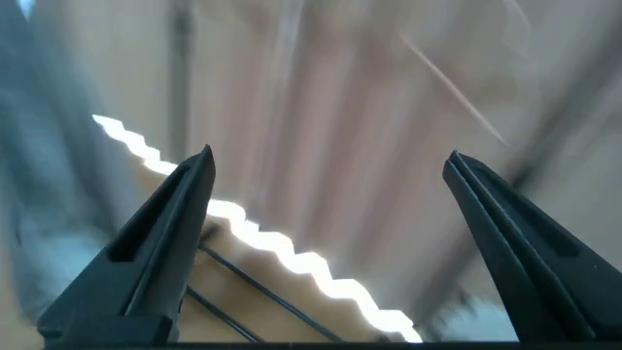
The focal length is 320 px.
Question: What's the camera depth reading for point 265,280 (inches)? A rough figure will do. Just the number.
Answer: 45

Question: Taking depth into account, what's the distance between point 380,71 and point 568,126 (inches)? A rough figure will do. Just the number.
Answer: 17

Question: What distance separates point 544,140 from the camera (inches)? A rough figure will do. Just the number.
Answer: 27

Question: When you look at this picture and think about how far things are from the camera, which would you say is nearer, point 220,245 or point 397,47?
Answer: point 397,47

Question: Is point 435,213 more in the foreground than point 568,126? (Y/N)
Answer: N

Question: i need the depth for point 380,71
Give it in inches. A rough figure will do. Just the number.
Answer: 31

